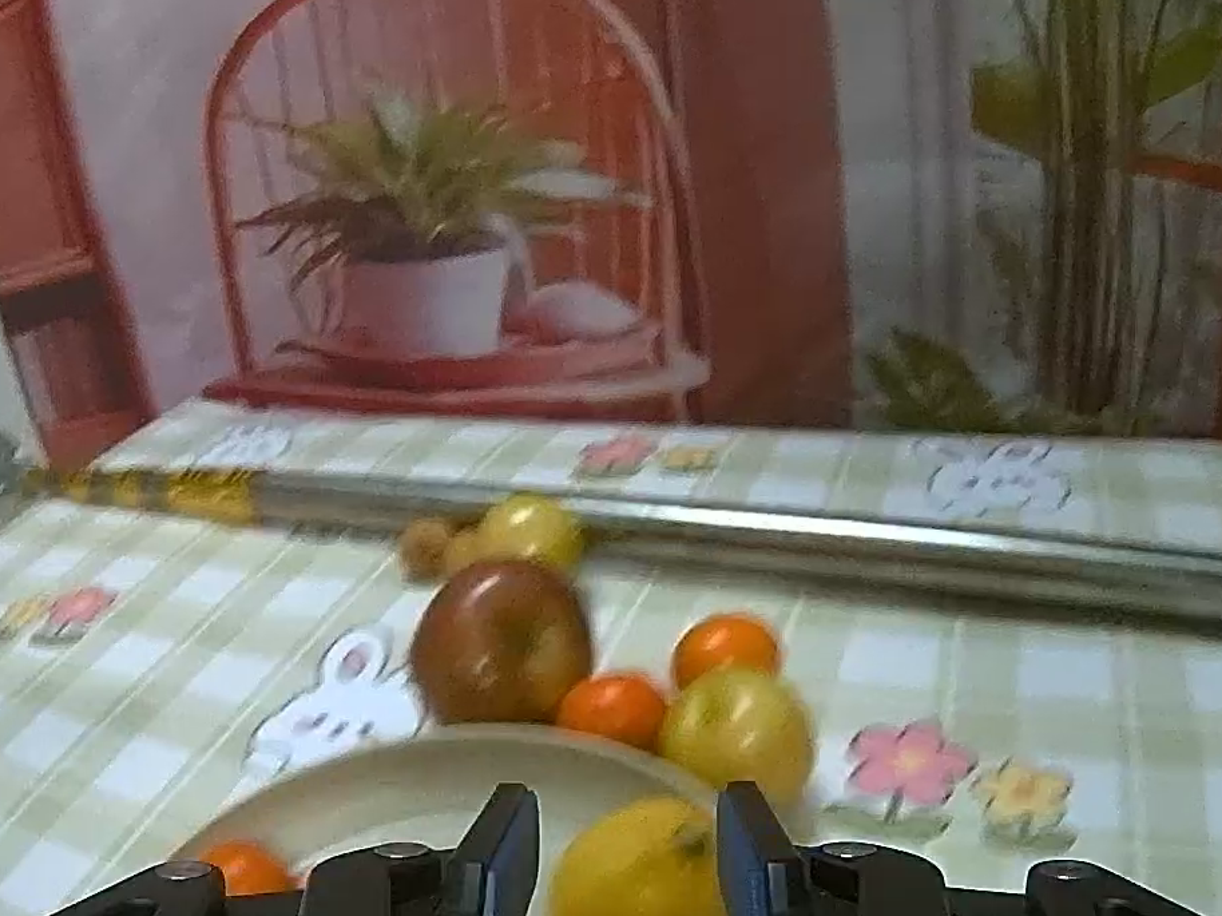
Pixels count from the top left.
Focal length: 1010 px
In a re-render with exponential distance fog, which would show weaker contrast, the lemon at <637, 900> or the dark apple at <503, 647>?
the dark apple
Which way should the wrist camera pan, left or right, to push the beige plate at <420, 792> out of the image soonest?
right
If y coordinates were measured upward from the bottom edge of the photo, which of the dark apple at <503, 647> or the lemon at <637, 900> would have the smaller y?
the lemon
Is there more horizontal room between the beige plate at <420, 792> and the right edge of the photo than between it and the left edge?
yes
